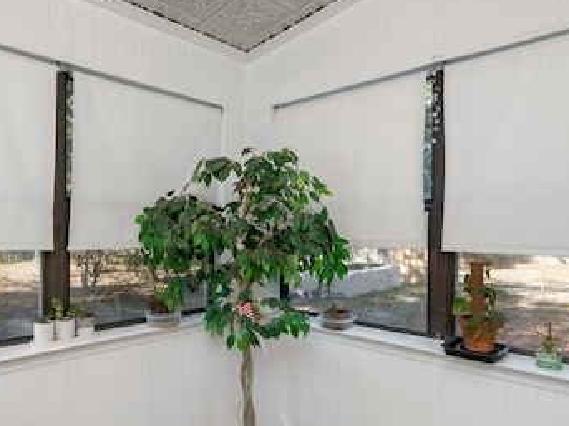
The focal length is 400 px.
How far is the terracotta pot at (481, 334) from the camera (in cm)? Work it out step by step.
Edge pixels: (458, 323), (500, 323)
True span ≈ 18.0 cm
Span in pixels = 500 − 458 = 42 px
Depth = focal length × true span / span in pixels = 400 × 18.0 / 42 = 171.4 cm
